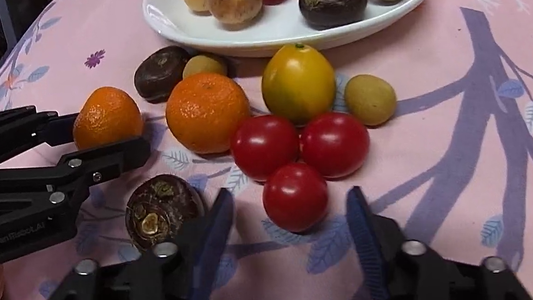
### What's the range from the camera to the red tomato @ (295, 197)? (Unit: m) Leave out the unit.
0.109

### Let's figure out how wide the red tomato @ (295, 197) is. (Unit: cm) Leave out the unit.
2.7

